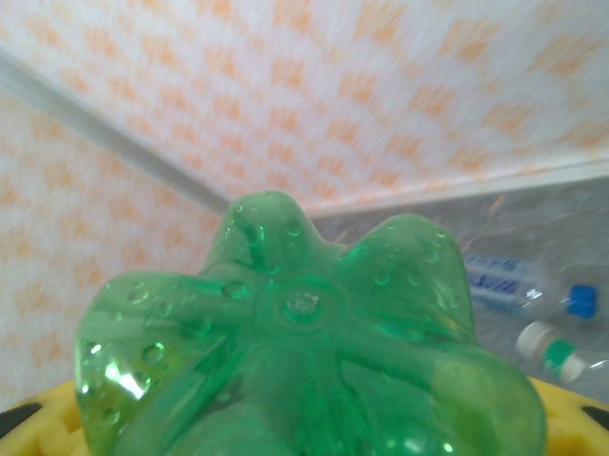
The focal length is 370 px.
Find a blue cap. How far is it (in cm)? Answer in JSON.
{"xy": [582, 294], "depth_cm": 36.4}
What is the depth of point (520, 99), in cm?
42.5
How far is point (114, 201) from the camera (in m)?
0.74
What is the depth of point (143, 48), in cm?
52.1
